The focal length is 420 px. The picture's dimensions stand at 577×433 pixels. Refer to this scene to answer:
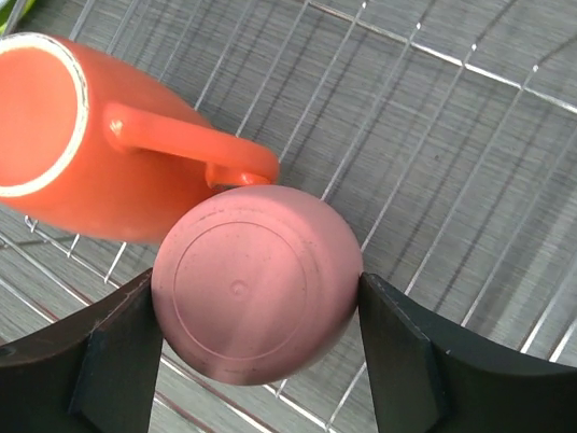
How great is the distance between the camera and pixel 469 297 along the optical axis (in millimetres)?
226

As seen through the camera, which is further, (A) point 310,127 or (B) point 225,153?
(A) point 310,127

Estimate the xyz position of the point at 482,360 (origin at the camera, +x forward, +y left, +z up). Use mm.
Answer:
(73, -33, -25)

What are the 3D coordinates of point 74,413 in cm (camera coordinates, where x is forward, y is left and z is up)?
(7.1, 3.8, -3.4)

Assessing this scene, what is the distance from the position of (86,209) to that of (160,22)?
184mm

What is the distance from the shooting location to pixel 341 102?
0.824 ft

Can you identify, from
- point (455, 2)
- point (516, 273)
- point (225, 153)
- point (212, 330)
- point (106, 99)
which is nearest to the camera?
point (212, 330)

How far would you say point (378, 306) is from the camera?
119 mm

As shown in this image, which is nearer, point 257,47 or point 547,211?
point 547,211

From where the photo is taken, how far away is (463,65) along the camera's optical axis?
0.786ft

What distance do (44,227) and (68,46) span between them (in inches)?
7.25

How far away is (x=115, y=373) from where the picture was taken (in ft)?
0.293

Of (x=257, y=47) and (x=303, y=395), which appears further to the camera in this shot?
(x=257, y=47)

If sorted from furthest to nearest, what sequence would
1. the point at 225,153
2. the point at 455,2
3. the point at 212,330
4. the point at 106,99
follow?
the point at 455,2 → the point at 225,153 → the point at 106,99 → the point at 212,330

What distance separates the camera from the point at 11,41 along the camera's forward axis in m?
0.140

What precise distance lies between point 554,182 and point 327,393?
0.166 meters

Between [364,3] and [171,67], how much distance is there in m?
0.126

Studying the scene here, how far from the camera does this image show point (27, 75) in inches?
5.53

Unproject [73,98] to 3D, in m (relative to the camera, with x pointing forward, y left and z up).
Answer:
(0.136, 0.070, 0.038)

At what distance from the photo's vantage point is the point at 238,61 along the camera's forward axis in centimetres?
26.7

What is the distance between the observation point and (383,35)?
9.85 inches

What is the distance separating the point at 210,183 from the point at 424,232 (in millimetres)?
119

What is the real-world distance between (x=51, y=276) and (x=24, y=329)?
6.7 centimetres
